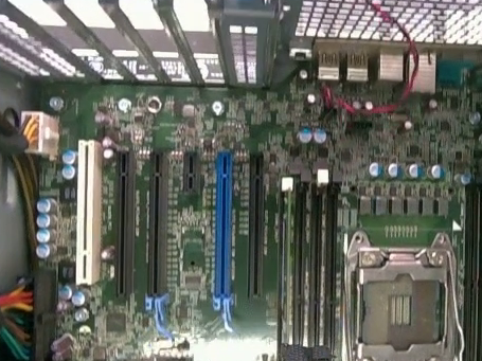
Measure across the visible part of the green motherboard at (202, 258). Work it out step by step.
Real size ≈ 27.1 cm
Opposite edges: (54, 267), (467, 244)
Size in pixels = √((467 − 54)² + (267 − 244)²) = 414 px
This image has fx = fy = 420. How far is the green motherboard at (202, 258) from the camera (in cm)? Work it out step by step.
Depth = focal length × real size ÷ size in pixels = 420 × 27.1 ÷ 414 = 27.5 cm
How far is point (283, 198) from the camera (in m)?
0.273
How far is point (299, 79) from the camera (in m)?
0.275
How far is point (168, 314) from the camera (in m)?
0.269
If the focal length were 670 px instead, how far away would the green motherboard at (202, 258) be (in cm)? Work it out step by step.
Depth = focal length × real size ÷ size in pixels = 670 × 27.1 ÷ 414 = 43.9 cm
